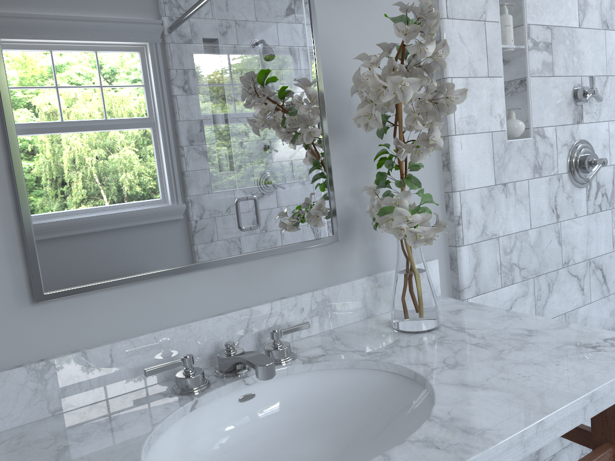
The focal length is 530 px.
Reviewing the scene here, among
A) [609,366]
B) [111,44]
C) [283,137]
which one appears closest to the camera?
[609,366]

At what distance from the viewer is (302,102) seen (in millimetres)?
1271

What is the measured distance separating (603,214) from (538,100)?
3.45 ft

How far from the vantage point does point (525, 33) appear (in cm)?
444

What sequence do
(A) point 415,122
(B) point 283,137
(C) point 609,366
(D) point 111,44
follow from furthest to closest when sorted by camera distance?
1. (B) point 283,137
2. (A) point 415,122
3. (D) point 111,44
4. (C) point 609,366

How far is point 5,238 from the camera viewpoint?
0.98 metres

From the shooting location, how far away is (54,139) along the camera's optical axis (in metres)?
0.99

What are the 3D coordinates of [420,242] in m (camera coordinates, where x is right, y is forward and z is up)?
(0.23, 1.11, -0.02)

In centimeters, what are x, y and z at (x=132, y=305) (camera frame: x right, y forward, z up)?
(-36, 111, -16)

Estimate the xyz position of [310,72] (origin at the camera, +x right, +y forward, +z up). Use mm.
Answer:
(8, 1279, 380)

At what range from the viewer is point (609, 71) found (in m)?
4.19

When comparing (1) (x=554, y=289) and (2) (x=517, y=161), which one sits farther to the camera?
(2) (x=517, y=161)

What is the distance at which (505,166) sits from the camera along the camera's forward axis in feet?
14.0

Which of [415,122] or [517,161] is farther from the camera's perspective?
[517,161]

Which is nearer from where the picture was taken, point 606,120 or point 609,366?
point 609,366

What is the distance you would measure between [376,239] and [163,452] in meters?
0.77

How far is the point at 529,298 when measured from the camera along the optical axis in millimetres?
3875

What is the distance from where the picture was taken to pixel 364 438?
3.42 feet

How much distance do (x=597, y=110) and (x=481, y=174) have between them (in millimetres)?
985

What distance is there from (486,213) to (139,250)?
361cm

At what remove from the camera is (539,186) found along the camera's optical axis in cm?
411

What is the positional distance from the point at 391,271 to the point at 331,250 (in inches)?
7.8

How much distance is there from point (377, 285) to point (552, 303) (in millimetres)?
2870
